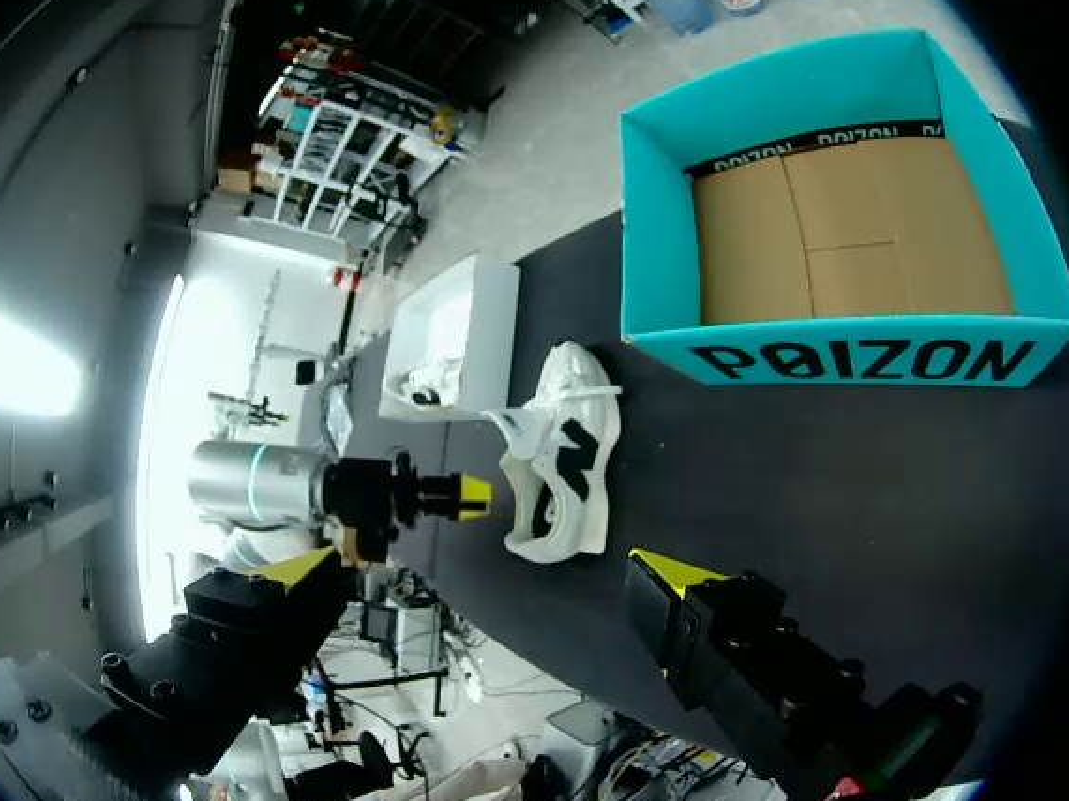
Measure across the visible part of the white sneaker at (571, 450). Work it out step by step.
Actual span ≈ 14.2 cm
Edge pixels: (500, 461), (614, 444)
Span in pixels = √((614 - 500)² + (461 - 444)²) = 115 px
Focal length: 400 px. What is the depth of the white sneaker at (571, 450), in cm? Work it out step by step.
Depth = focal length × actual span / span in pixels = 400 × 14.2 / 115 = 49.4 cm
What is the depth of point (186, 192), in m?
3.251
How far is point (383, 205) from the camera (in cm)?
383.9
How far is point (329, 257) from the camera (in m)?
4.662
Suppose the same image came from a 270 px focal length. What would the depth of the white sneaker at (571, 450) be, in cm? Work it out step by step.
Depth = focal length × actual span / span in pixels = 270 × 14.2 / 115 = 33.3 cm
